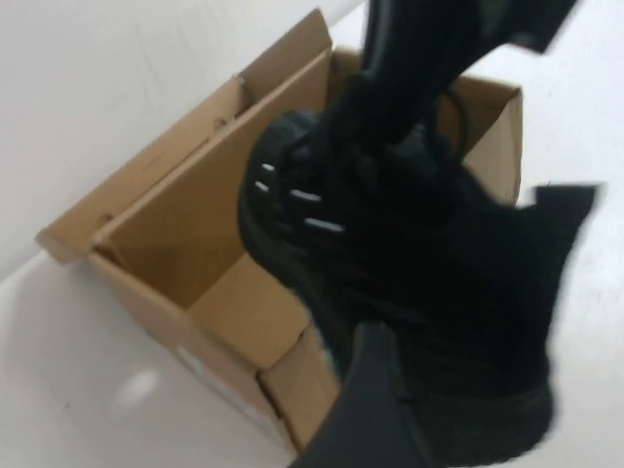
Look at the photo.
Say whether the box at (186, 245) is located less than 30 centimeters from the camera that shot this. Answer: no
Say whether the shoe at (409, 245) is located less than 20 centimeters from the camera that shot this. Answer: no
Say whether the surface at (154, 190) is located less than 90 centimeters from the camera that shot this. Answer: yes
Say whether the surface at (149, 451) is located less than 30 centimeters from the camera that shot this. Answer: no
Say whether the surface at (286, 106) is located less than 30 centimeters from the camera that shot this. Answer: no
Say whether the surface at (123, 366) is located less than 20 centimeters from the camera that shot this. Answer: no
